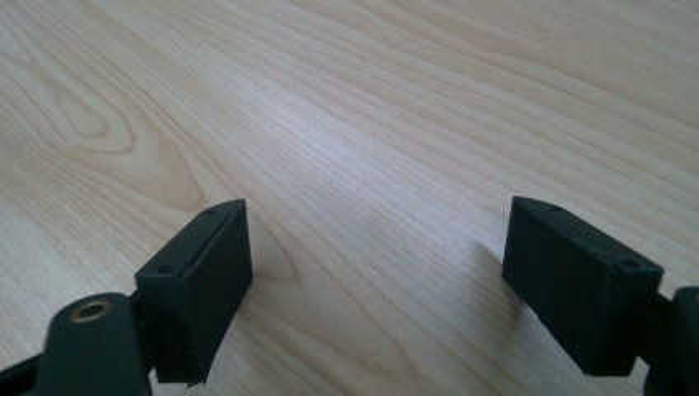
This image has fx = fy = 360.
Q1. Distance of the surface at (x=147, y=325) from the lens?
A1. I'd estimate 6.0 cm.

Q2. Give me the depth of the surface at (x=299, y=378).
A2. The surface at (x=299, y=378) sits about 9.1 cm away.

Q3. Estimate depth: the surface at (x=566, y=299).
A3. That's 6.9 cm.

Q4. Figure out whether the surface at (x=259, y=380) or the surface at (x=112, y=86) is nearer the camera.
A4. The surface at (x=259, y=380) is nearer.

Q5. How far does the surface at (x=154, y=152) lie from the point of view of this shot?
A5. The camera is 12.5 cm from the surface at (x=154, y=152).

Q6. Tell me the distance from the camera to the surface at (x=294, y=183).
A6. Looks like 11.9 cm.

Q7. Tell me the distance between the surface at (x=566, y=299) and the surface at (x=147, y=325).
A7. That's roughly 7.7 cm.

